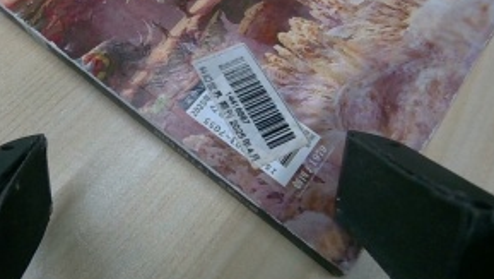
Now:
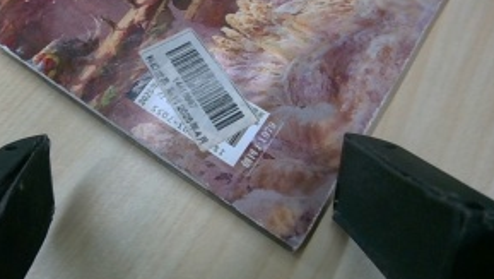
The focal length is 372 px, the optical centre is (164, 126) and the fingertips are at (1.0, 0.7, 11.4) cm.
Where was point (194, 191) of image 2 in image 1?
[240, 206]
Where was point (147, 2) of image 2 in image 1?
[200, 12]
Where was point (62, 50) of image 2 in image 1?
[112, 52]
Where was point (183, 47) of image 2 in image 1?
[236, 61]
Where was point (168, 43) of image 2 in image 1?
[221, 56]
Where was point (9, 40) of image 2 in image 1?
[56, 36]
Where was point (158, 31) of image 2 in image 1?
[210, 43]
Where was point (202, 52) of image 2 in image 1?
[255, 68]
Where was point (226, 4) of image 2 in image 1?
[278, 22]
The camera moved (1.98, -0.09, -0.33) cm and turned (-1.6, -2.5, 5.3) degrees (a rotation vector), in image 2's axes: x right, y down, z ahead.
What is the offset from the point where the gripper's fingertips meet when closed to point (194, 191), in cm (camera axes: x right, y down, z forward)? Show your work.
Match in image 1: (240, 206)
Lens distortion: small
Corrected for the turn = (240, 206) rotated by (1.6, 2.5, -5.3) degrees = (263, 188)
Parallax in x = 263 − 194 = 69 px
Pixels from centre = 263 − 164 = 99 px
Depth = (focal length × move right − pixels from centre × move ahead) ÷ parallax = (372 × 1.98 − 99 × (-0.33)) ÷ 69 = (736.56 − (-32.67)) ÷ 69 = 769.23 ÷ 69 = 11.1 cm
Right of the camera = (x − centre x) × depth ÷ focal length = (194 − 164) × 11.1 ÷ 372 = 0.9 cm
Down from the camera = (y − centre y) × depth ÷ focal length = (191 − 126) × 11.1 ÷ 372 = 1.9 cm
From the fingertips = (right, down, depth) − fingertips = (0.9, 1.9, 11.1) − (1.0, 0.7, 11.4) = (-0.1, 1.2, -0.3) cm
If I closed now, would that point be between the fingertips? maybe
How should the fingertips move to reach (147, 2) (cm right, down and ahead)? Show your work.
Match in image 1: (200, 12)
Lens distortion: small
Corrected for the turn = (200, 12) rotated by (1.6, 2.5, -5.3) degrees = (206, -4)
Parallax in x = 206 − 147 = 59 px
Pixels from centre = 206 − 164 = 42 px
Depth = (focal length × move right − pixels from centre × move ahead) ÷ parallax = (372 × 1.98 − 42 × (-0.33)) ÷ 59 = (736.56 − (-13.86)) ÷ 59 = 750.42 ÷ 59 = 12.7 cm
Right of the camera = (x − centre x) × depth ÷ focal length = (147 − 164) × 12.7 ÷ 372 = -0.6 cm
Down from the camera = (y − centre y) × depth ÷ focal length = (2 − 126) × 12.7 ÷ 372 = -4.2 cm
From the fingertips = (right, down, depth) − fingertips = (-0.6, -4.2, 12.7) − (1.0, 0.7, 11.4) = (-1.6, -4.9, 1.3) cm
If I closed now, would that point be between the fingertips? no
